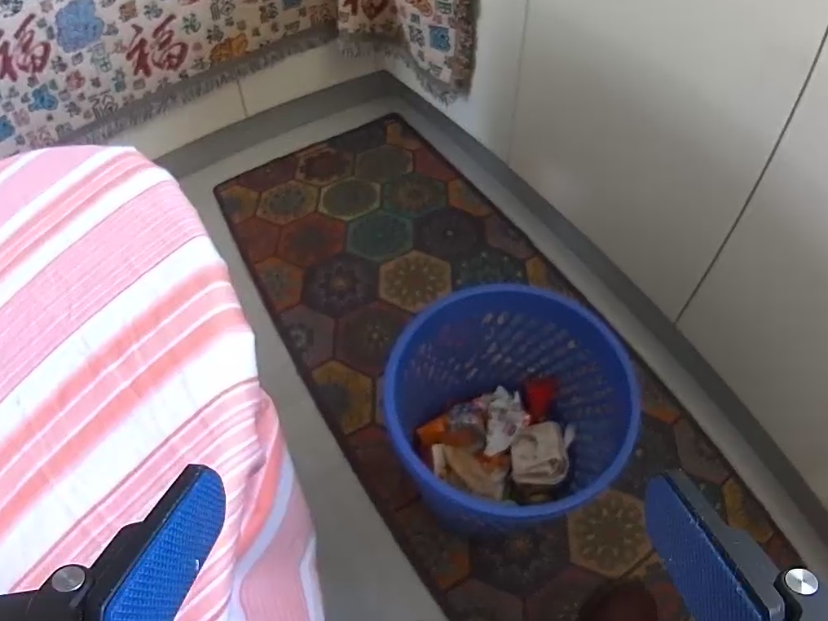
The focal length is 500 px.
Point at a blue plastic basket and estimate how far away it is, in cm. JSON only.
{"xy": [479, 339], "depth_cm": 54.9}
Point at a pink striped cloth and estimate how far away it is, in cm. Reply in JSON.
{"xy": [31, 358], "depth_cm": 21.8}
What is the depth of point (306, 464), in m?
0.657
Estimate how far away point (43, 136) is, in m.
0.709
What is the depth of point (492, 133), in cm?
88.9
